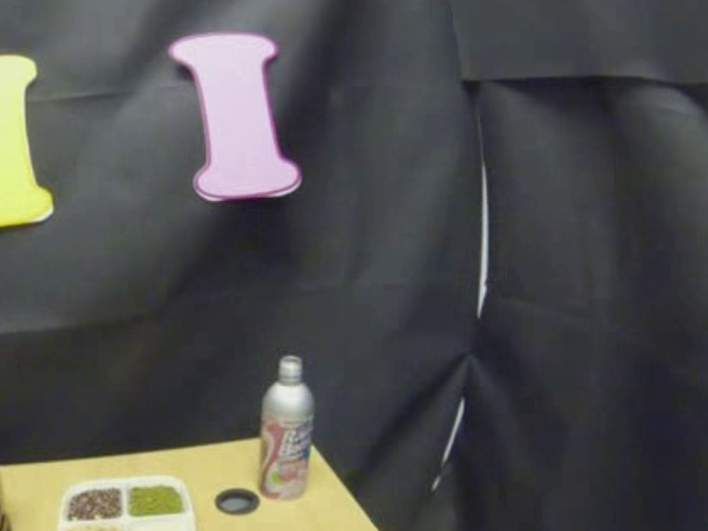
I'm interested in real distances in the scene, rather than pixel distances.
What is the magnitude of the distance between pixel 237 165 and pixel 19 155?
309 mm

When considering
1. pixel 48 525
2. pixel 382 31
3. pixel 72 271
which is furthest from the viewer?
pixel 382 31

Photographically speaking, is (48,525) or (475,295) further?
(475,295)

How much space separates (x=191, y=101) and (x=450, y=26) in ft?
1.733

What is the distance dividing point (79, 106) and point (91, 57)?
0.301 ft

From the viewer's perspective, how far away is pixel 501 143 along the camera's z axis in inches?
35.68

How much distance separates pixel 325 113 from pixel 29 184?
0.462 meters

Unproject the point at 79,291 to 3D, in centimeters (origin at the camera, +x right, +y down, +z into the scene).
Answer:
(-37.5, 3.6, 68.6)

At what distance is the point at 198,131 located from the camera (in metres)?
0.750

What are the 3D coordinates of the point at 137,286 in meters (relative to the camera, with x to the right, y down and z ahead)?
(-0.301, 0.032, 0.722)

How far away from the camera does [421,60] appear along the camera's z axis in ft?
2.964

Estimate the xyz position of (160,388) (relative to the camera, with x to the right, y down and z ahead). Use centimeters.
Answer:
(-28.1, 20.7, 75.2)

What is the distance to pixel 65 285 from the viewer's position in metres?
0.676

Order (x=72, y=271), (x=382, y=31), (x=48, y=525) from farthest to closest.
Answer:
(x=382, y=31)
(x=72, y=271)
(x=48, y=525)

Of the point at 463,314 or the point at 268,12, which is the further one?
the point at 463,314

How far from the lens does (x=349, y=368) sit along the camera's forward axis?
0.894 m

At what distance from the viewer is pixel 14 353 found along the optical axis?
646 mm

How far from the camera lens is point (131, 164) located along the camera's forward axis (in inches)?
27.99

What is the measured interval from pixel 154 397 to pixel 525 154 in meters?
0.742

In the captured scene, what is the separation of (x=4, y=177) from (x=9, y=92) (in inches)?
5.76

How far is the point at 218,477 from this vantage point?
65.7 cm

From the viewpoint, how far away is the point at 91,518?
50.7 centimetres

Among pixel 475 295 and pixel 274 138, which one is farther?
pixel 475 295
